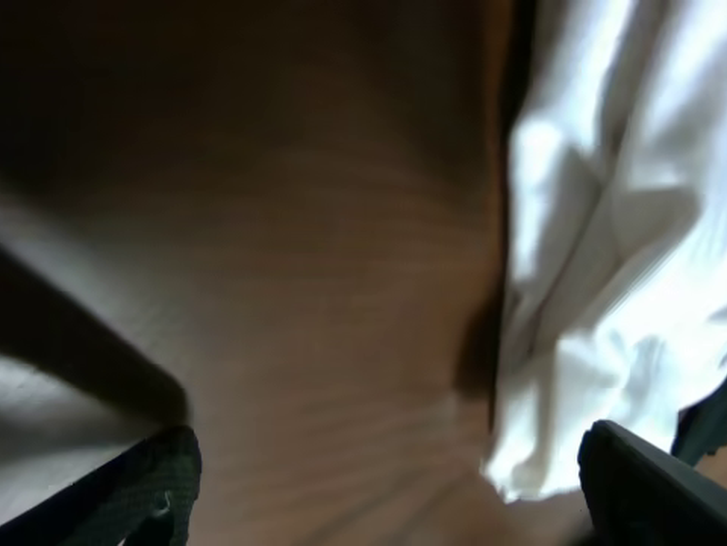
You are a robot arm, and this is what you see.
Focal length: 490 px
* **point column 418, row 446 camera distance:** 0.166 metres
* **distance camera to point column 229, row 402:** 0.106 metres
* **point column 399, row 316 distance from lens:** 0.126 metres
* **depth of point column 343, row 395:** 0.128 metres
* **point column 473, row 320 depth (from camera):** 0.149 metres
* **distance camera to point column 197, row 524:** 0.119 metres
